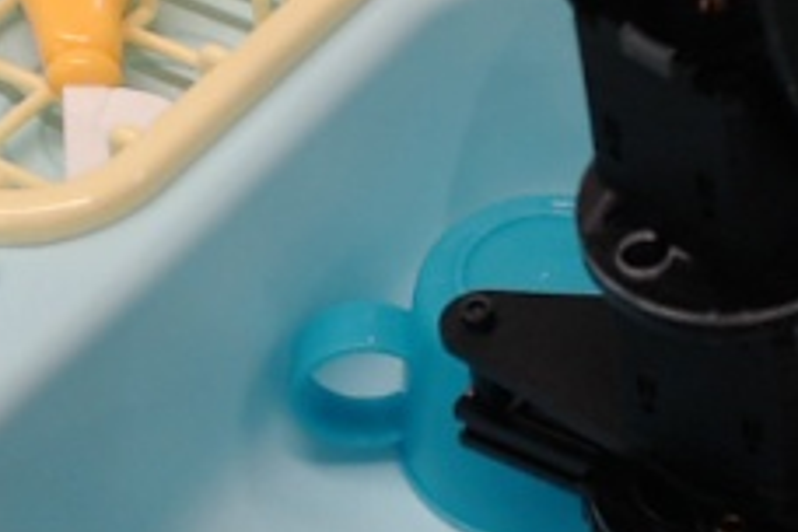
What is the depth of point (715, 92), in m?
0.24
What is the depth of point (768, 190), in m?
0.25
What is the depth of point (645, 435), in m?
0.30
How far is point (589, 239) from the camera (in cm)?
27.2
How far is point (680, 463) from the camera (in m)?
0.30
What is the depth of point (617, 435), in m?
0.31
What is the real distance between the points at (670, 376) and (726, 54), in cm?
6.0
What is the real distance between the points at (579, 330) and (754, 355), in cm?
5.3
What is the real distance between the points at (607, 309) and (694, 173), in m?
0.07
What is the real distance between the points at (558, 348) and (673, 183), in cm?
6.6
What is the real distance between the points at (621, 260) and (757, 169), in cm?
2.8
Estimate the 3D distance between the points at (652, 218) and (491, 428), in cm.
7.8
